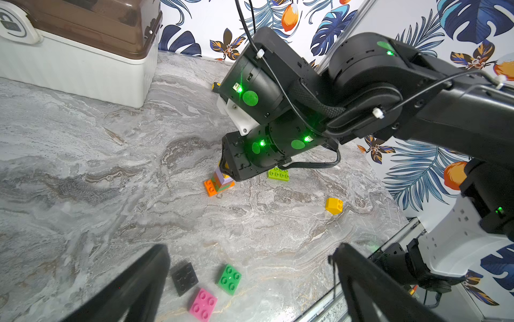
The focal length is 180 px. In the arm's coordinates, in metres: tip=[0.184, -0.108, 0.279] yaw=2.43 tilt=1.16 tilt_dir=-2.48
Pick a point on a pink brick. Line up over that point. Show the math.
Pink brick: at (204, 304)
Going straight down, the gripper lands at: (186, 283)
Offset right in the picture ≈ 0.034 m
Offset up in the picture ≈ -0.025 m
Picture right, in the arm's axes = (cos(yaw), sin(yaw)) = (cos(2.43), sin(2.43)) = (-0.757, 0.653)
Picture up, in the arm's axes = (-sin(yaw), cos(yaw)) = (-0.653, -0.757)
Move = offset right × picture right + offset up × picture up = 0.034 × (-0.757, 0.653) + (-0.025) × (-0.653, -0.757) = (-0.009, 0.041) m
New position = tip + move = (0.184, -0.108) + (-0.009, 0.041) = (0.175, -0.067) m
Length of the move = √((-0.009)² + 0.041²) = 0.042 m
Lined up already (within 0.02 m)? 0.042 ≥ 0.02, so no
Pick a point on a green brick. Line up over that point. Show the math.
Green brick: at (231, 277)
Going straight down, the gripper lands at: (186, 283)
Offset right in the picture ≈ 0.073 m
Offset up in the picture ≈ 0.009 m
Picture right, in the arm's axes = (cos(yaw), sin(yaw)) = (cos(2.43), sin(2.43)) = (-0.757, 0.653)
Picture up, in the arm's axes = (-sin(yaw), cos(yaw)) = (-0.653, -0.757)
Move = offset right × picture right + offset up × picture up = 0.073 × (-0.757, 0.653) + 0.009 × (-0.653, -0.757) = (-0.061, 0.041) m
New position = tip + move = (0.184, -0.108) + (-0.061, 0.041) = (0.123, -0.067) m
Length of the move = √((-0.061)² + 0.041²) = 0.073 m
Lined up already (within 0.02 m)? 0.073 ≥ 0.02, so no
